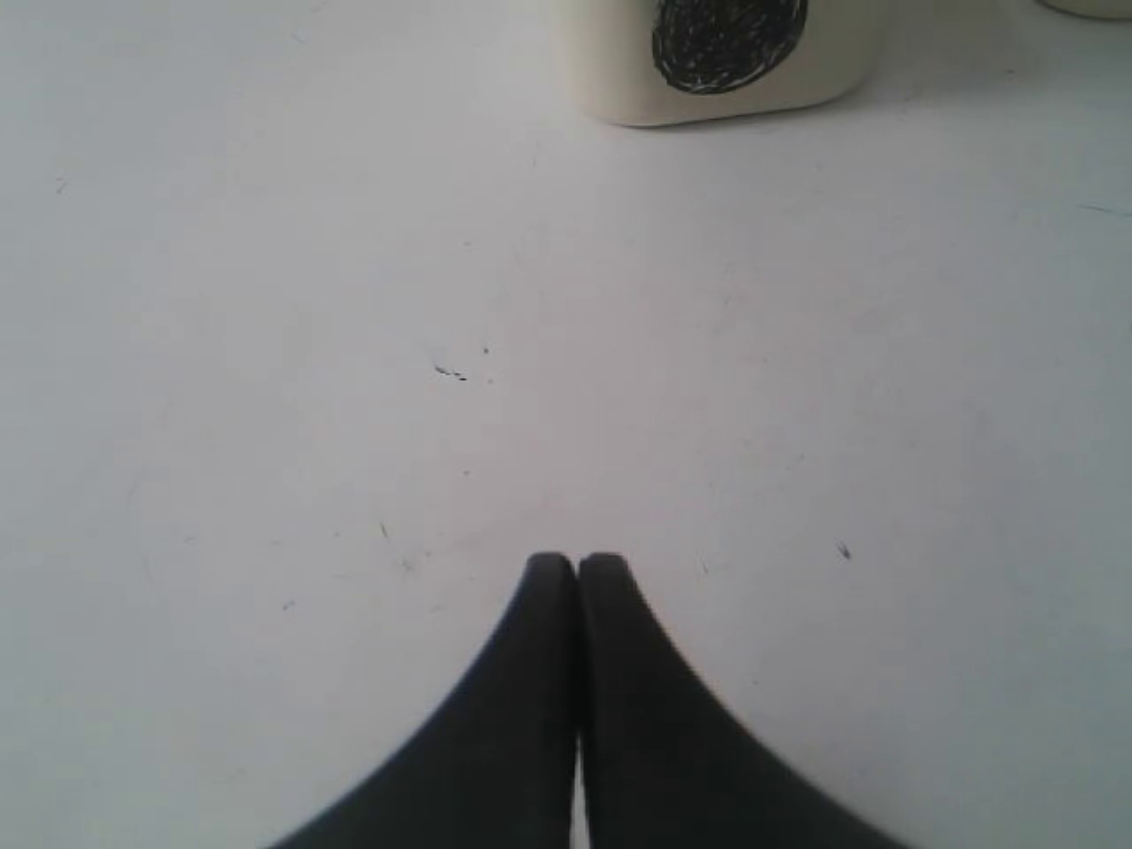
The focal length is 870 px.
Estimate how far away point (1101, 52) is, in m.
0.403
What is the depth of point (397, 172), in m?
0.387
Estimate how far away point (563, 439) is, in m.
0.296
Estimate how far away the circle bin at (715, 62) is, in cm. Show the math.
Physical span ~ 12.4 cm
Edges: (566, 62), (871, 62)
Apparent span = 871 - 566 = 305 px
Depth = focal length * physical span / apparent span = 870 * 12.4 / 305 = 35.4 cm
